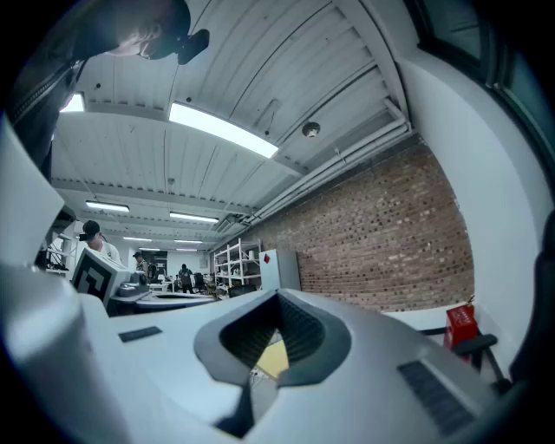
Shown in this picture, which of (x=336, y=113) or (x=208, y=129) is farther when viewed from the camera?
(x=336, y=113)

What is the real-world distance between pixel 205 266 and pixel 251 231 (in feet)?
9.559

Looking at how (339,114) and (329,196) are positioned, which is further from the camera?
(329,196)

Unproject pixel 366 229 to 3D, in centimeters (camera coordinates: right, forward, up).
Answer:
(123.9, 167.8, -4.8)

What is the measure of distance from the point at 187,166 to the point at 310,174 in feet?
6.754

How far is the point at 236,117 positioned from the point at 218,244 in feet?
15.592

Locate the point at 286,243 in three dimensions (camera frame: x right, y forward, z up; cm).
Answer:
(15.2, 289.4, -38.5)

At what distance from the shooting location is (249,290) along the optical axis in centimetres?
197.2

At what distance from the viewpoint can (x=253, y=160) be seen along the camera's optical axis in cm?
204.0

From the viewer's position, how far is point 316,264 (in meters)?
2.254

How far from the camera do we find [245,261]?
3.420 m

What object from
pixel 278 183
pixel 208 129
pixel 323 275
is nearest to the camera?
pixel 208 129

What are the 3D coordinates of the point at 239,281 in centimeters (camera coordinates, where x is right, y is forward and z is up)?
(-131.0, 400.5, -181.5)

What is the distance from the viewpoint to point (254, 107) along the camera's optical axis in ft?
3.905

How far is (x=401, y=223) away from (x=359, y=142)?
3.836 ft

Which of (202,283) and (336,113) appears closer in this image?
(336,113)

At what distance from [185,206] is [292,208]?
2.520m

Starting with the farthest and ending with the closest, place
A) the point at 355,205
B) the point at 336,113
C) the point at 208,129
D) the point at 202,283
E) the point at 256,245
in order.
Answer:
the point at 202,283 → the point at 256,245 → the point at 355,205 → the point at 336,113 → the point at 208,129

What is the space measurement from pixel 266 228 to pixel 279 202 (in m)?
1.044

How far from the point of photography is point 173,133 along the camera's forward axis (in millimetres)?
1215

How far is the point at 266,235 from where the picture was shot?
11.485ft

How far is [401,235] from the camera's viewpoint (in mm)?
1314

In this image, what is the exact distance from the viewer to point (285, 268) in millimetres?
2248
